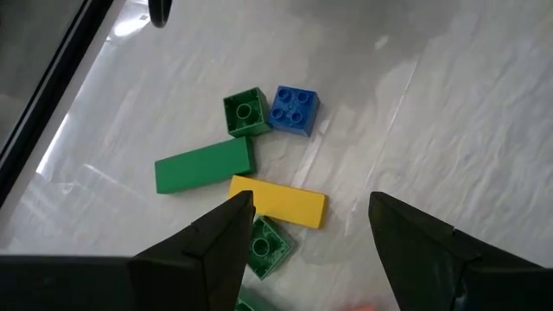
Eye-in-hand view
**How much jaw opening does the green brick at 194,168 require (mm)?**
Around 31 mm, I'd say.

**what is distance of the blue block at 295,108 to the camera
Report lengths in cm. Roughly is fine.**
Somewhere near 22 cm.

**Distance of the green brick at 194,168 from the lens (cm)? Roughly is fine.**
That's 24 cm.

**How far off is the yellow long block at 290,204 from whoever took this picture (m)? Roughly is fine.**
Depth: 0.21 m.

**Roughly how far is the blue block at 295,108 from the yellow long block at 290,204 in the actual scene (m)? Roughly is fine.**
Somewhere around 0.07 m.

